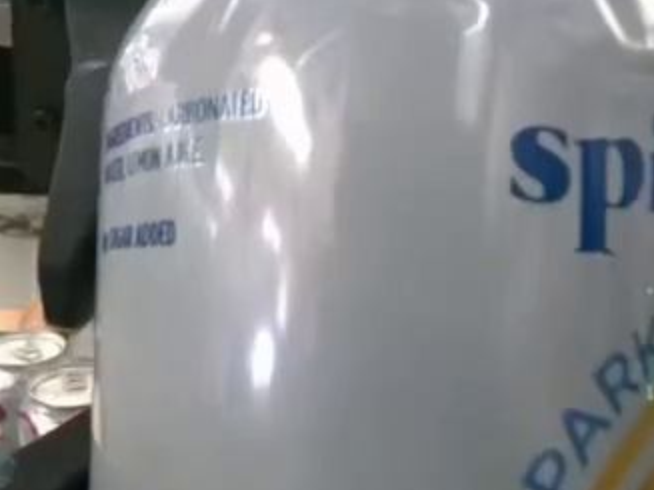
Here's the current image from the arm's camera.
Input: To point directly at the white can @ 399,315, which way does the arm need to shift in the wrist camera view, upward or downward?
Output: up
Input: In this picture, the silver can @ 17,355 is left of the gripper or right?
Output: left
Input: how far forward must the claw go to be level with the silver can @ 17,355
Report lengths in cm. Round it.
Output: 28 centimetres
Input: What's the distance from my viewpoint to the white can @ 399,315 in cm? Round it.
Output: 6 centimetres
